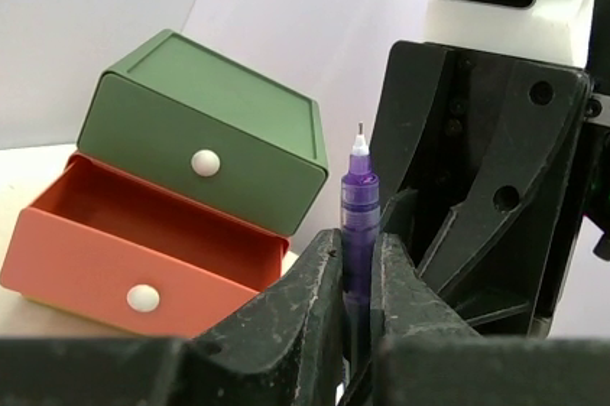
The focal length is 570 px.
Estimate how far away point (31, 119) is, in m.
0.730
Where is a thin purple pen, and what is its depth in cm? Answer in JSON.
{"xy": [360, 213], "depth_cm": 13.8}
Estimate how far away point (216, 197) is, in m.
0.462
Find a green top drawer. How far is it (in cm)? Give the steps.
Location: (181, 117)
Edges: (100, 82), (326, 175)
Span in the image = sqrt((326 - 100)^2 + (175 - 82)^2) = 244 px
Physical span ≈ 18.4 cm
Depth = focal length * physical span / span in the image = 570 * 18.4 / 244 = 43.0 cm
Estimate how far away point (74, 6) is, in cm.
69.1
